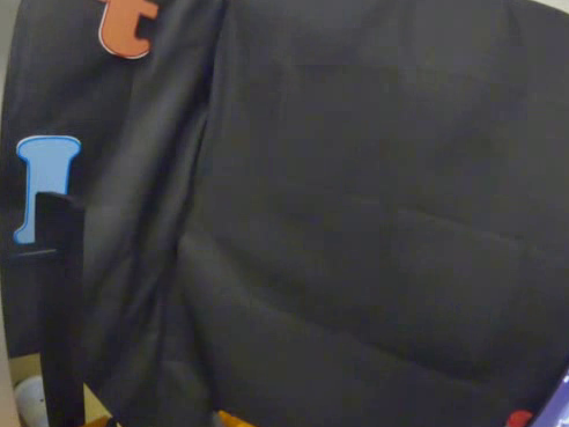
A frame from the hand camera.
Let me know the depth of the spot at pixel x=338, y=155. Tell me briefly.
About 725 millimeters.
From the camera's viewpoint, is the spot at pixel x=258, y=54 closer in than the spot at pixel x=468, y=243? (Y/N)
N
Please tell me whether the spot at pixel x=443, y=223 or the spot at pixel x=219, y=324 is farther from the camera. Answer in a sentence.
My answer is the spot at pixel x=219, y=324.
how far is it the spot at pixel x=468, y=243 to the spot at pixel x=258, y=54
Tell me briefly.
Roughly 622 millimeters in a straight line.
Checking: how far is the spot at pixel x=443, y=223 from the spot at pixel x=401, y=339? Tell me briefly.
Around 243 millimeters, point to point.
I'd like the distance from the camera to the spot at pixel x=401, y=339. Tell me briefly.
Estimated at 641 millimeters.
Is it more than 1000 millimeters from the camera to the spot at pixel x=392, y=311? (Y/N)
N
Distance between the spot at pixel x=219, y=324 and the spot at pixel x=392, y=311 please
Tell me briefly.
Around 408 millimeters.
